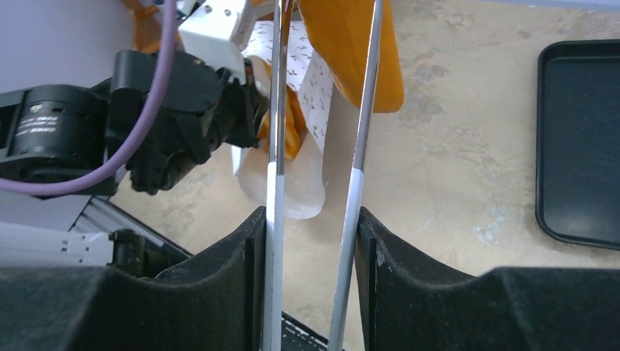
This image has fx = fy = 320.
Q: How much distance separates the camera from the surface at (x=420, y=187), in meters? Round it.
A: Somewhere near 0.53 meters.
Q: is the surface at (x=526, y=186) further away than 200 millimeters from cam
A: yes
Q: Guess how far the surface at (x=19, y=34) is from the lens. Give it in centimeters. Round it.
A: Roughly 54 centimeters from the viewpoint.
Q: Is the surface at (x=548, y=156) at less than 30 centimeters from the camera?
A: no
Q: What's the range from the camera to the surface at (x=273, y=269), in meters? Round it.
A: Approximately 0.12 meters.
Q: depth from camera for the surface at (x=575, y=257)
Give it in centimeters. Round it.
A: About 43 centimeters.
